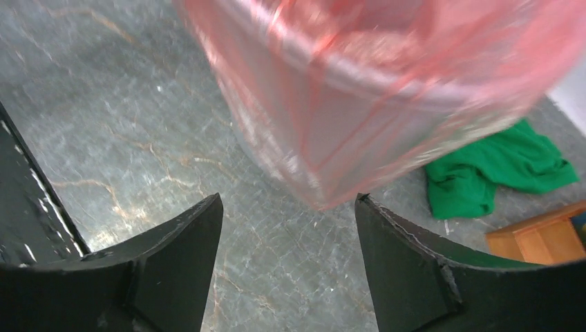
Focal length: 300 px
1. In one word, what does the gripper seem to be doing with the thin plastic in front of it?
Grasping
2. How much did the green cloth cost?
The photo can't show what the green cloth cost.
3. How far do I shift left or right to line up with the thin red plastic bag at <387, 90>? (in m)
right: 0.041
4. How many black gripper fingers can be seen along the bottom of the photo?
There are two black gripper fingers.
